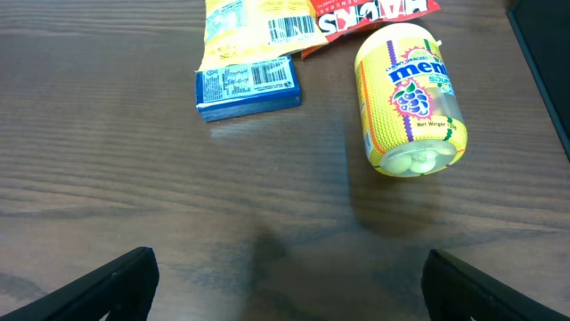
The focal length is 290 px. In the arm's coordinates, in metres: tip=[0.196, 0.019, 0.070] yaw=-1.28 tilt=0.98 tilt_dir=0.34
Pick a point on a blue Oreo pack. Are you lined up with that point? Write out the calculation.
Blue Oreo pack: at (248, 88)
Going straight down, the gripper lands at: (295, 290)
Error right in the picture ≈ -0.033 m
Error up in the picture ≈ 0.134 m
Picture right, in the arm's axes = (cos(yaw), sin(yaw)) = (cos(-1.28), sin(-1.28)) = (0.287, -0.958)
Picture up, in the arm's axes = (-sin(yaw), cos(yaw)) = (0.958, 0.287)
Move = error right × picture right + error up × picture up = -0.033 × (0.287, -0.958) + 0.134 × (0.958, 0.287) = (0.119, 0.070) m
New position = tip + move = (0.196, 0.019) + (0.119, 0.070) = (0.315, 0.089) m
Length of the move = √(0.119² + 0.070²) = 0.138 m
Lined up (within 0.02 m)? 0.138 ≥ 0.02, so no
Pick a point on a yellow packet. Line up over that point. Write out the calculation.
Yellow packet: at (258, 29)
Going straight down, the gripper lands at: (295, 290)
Error right in the picture ≈ -0.027 m
Error up in the picture ≈ 0.191 m
Picture right, in the arm's axes = (cos(yaw), sin(yaw)) = (cos(-1.28), sin(-1.28)) = (0.287, -0.958)
Picture up, in the arm's axes = (-sin(yaw), cos(yaw)) = (0.958, 0.287)
Move = error right × picture right + error up × picture up = -0.027 × (0.287, -0.958) + 0.191 × (0.958, 0.287) = (0.175, 0.081) m
New position = tip + move = (0.196, 0.019) + (0.175, 0.081) = (0.371, 0.100) m
Length of the move = √(0.175² + 0.081²) = 0.193 m
Lined up before the move (within 0.02 m)? 0.193 ≥ 0.02, so no
